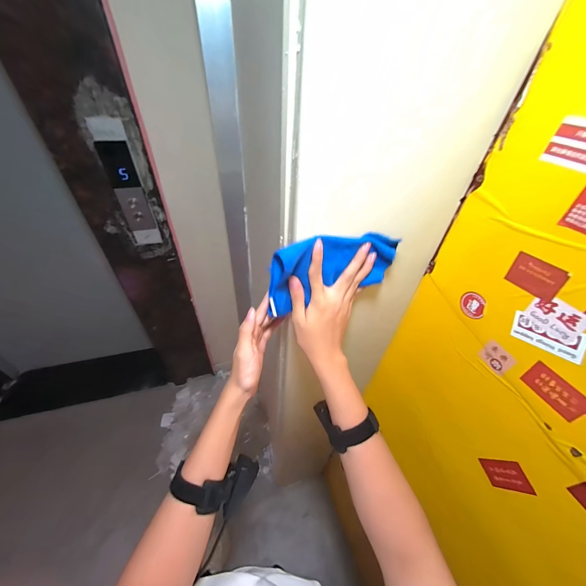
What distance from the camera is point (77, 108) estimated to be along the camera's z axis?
695 mm

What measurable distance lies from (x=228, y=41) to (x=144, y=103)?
616mm

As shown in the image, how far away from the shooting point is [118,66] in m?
0.674

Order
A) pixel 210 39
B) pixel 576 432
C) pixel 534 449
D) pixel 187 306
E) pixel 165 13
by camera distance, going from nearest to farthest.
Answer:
pixel 576 432 < pixel 534 449 < pixel 210 39 < pixel 165 13 < pixel 187 306

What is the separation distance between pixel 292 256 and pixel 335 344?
0.463 ft

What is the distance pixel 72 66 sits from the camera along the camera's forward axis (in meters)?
0.654

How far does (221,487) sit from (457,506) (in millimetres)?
425

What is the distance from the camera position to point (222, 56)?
62.8 cm

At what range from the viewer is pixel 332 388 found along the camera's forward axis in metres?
0.348

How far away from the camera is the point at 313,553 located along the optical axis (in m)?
1.139

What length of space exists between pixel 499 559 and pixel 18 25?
4.661ft

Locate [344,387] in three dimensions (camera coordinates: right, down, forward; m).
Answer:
(0.069, 0.127, 0.348)

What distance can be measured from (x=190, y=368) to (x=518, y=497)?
1.608 m

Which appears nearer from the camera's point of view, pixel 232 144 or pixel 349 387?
pixel 349 387

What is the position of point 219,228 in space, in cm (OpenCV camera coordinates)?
(-39.9, -34.7, 139.1)

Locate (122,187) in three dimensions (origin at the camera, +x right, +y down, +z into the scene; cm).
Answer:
(-55.9, -34.6, 84.2)

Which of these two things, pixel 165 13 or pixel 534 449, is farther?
pixel 165 13

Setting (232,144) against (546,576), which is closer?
(546,576)

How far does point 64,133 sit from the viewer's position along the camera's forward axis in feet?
2.383

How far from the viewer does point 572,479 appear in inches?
11.33

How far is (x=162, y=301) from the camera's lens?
1.254 meters

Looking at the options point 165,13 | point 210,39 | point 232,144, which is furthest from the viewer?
point 165,13

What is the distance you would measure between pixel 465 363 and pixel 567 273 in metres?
0.188
